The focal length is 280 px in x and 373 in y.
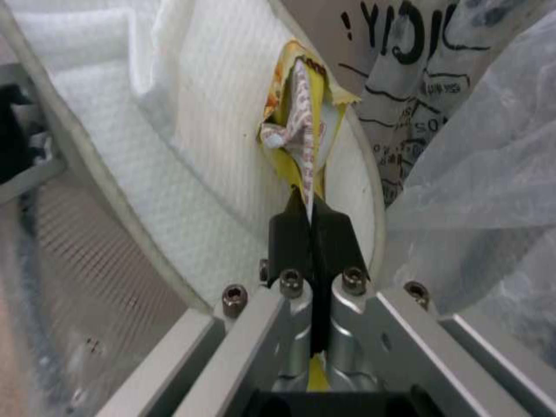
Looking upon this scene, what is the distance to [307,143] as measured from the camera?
0.121 m

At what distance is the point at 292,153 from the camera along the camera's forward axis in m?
0.133
